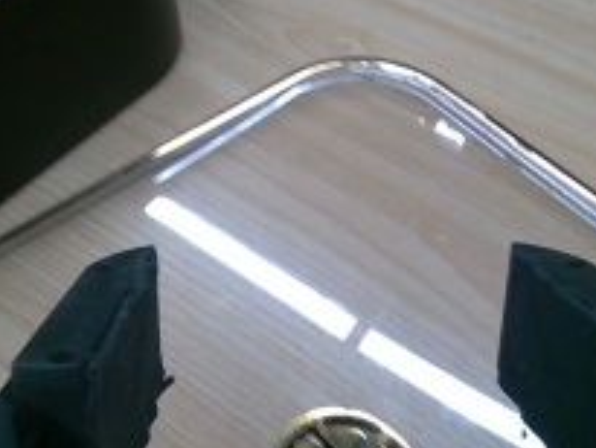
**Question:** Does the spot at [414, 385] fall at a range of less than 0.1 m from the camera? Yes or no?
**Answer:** No

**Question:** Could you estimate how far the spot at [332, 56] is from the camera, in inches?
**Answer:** 9.9 in

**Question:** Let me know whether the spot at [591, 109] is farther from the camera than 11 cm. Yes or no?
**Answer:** Yes

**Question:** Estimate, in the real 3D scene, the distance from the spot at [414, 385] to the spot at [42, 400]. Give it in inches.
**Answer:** 4.8 in

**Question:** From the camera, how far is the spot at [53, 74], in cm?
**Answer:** 19.6 cm

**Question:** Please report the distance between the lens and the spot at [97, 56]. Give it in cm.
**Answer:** 20.8 cm

